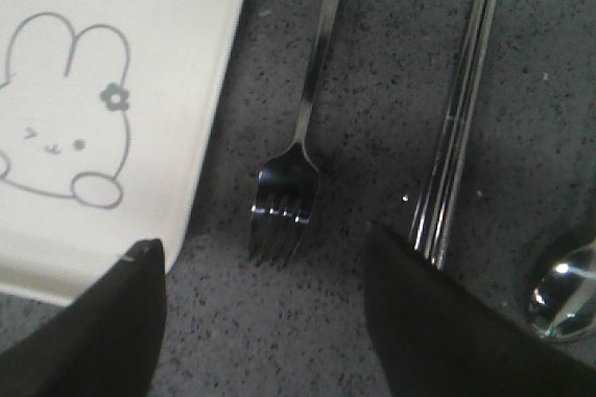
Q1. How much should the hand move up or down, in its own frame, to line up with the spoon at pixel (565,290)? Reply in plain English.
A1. The gripper should go 69 mm down.

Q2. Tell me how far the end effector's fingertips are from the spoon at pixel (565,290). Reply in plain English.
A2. 167 mm from the fingertips.

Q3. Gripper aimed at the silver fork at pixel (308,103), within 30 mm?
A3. yes

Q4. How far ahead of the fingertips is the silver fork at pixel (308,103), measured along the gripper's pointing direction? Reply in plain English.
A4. 108 mm from the fingertips.

